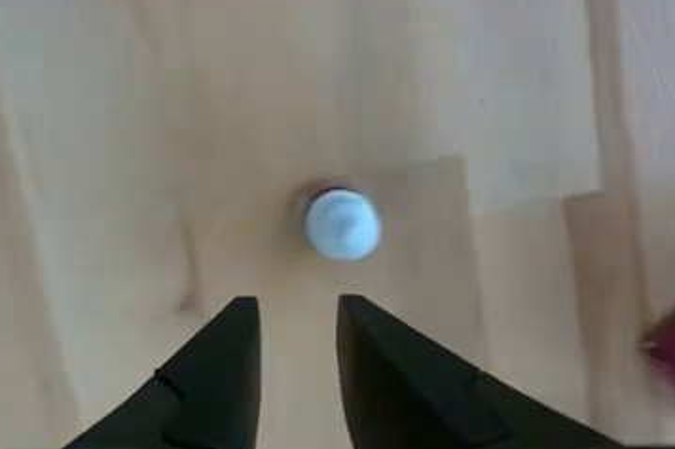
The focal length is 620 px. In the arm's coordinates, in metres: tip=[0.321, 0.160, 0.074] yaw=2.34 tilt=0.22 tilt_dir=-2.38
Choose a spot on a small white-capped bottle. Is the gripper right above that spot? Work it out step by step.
Small white-capped bottle: pixel (342, 222)
Spot straight below the gripper: (285, 248)
Gap right in the image ≈ 0.013 m
Gap up in the image ≈ 0.012 m
Image right, in the arm's axes = (cos(yaw), sin(yaw)) = (cos(2.34), sin(2.34)) = (-0.696, 0.718)
Image up, in the arm's axes = (-sin(yaw), cos(yaw)) = (-0.718, -0.696)
Move = gap right × image right + gap up × image up = 0.013 × (-0.696, 0.718) + 0.012 × (-0.718, -0.696) = (-0.018, 0.001) m
Goal = tip + move = (0.321, 0.160) + (-0.018, 0.001) = (0.303, 0.161) m
Length of the move = √((-0.018)² + 0.001²) = 0.018 m
Lined up (within 0.02 m)? 0.018 < 0.02, so yes
